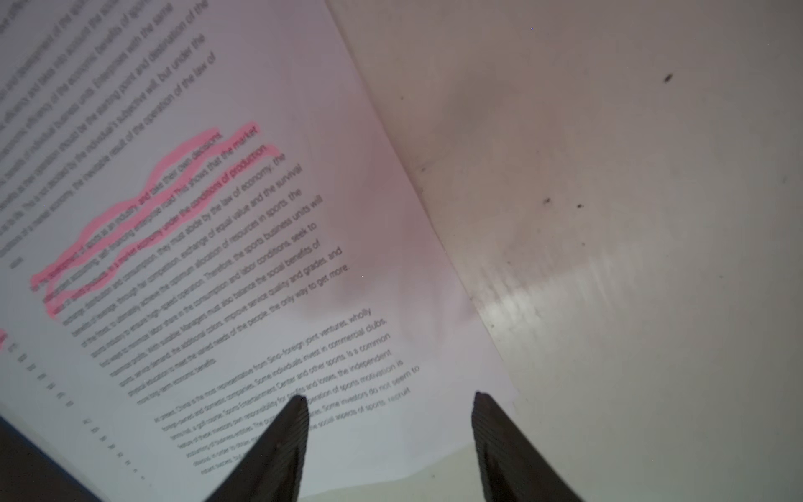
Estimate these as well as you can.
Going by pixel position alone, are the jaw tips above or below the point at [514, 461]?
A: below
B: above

B

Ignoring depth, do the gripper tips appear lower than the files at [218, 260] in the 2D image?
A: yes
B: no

A

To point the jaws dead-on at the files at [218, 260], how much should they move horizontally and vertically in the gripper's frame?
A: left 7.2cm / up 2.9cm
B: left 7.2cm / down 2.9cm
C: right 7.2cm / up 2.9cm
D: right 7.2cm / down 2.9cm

A

